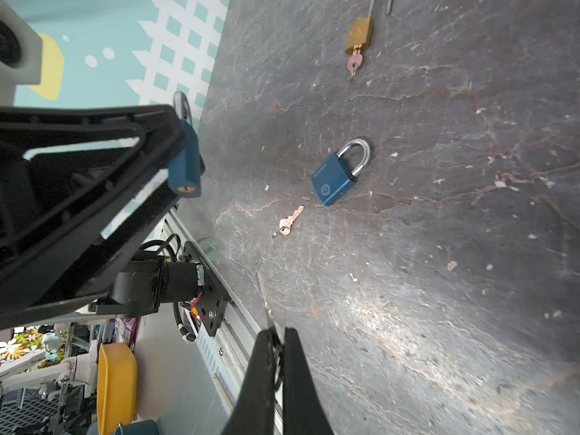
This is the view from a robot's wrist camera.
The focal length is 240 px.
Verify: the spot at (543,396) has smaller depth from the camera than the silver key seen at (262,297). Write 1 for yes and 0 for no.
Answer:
1
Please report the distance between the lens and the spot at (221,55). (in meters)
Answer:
0.518 m
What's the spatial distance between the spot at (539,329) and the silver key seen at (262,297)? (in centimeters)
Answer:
24.1 cm
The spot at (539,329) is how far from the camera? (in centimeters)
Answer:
13.6 cm
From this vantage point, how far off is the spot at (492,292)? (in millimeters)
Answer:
151 mm
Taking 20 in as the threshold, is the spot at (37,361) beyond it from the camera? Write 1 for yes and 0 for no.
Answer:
1
